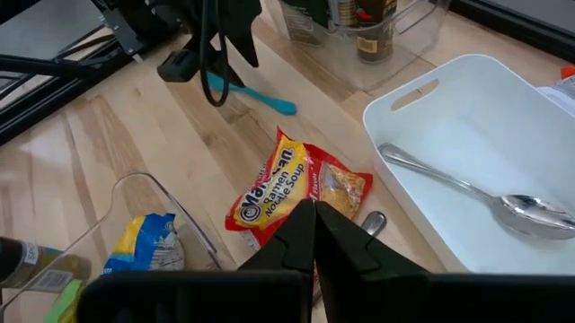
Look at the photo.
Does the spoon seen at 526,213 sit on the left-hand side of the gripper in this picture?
No
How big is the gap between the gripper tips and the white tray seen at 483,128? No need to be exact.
About 0.30 m
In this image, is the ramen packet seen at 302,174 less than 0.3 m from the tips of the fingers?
Yes
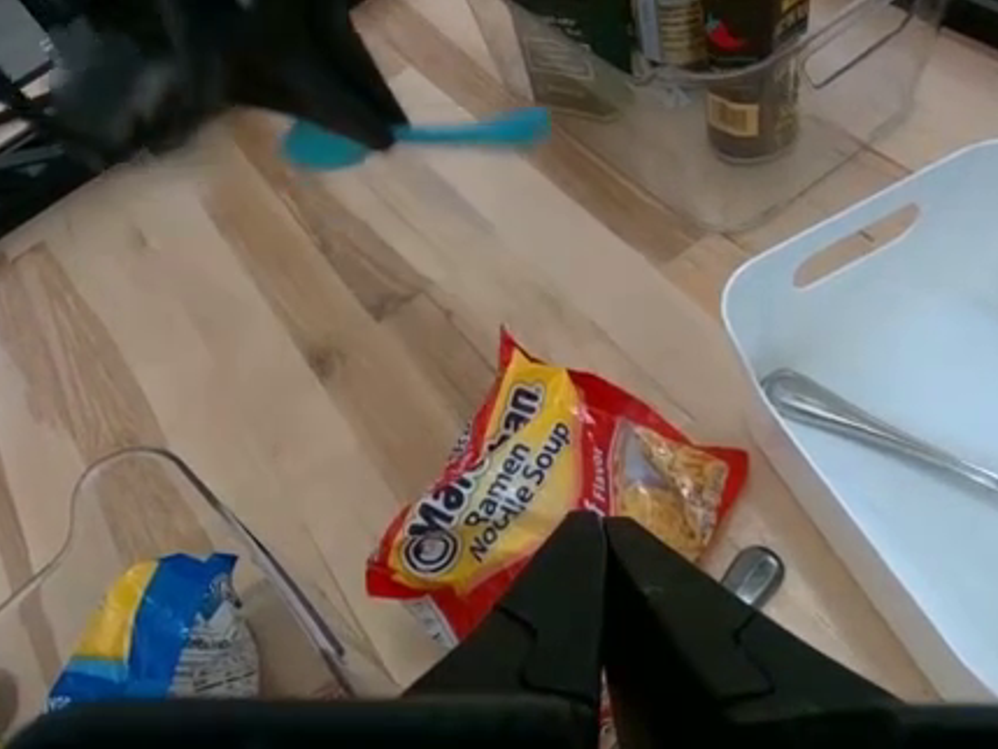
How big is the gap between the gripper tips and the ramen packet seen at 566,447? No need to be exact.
About 0.18 m
